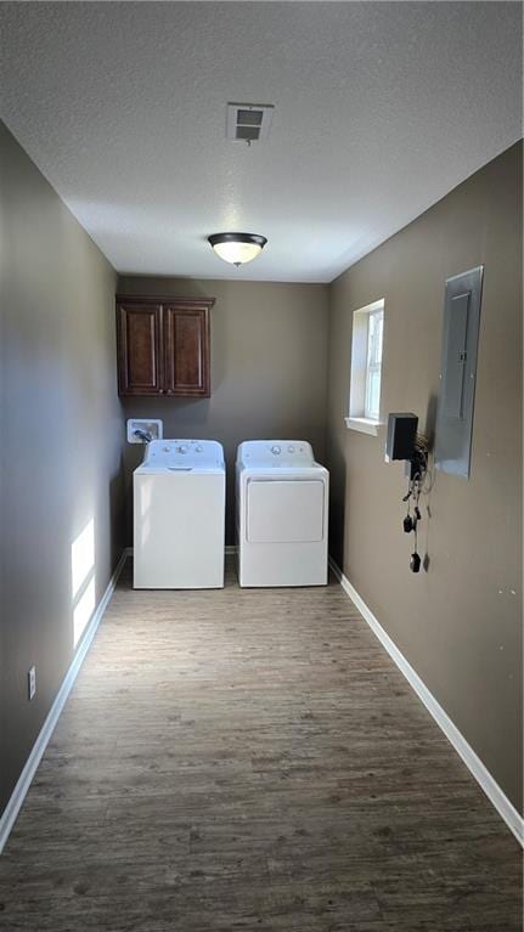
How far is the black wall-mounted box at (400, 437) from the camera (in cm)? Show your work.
Edges: (403, 413), (400, 461)
Physical size ≈ 22.1 cm
Apparent size = sqrt((403 - 400)^2 + (461 - 413)^2) = 48 px
Focal length ≈ 570 px
Depth = focal length * physical size / apparent size = 570 * 22.1 / 48 = 262.4 cm
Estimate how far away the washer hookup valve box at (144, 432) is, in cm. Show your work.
Edges: (126, 431), (163, 431)
Physical size ≈ 30.0 cm
Apparent size = 163 - 126 = 37 px
Depth = focal length * physical size / apparent size = 570 * 30.0 / 37 = 462.2 cm
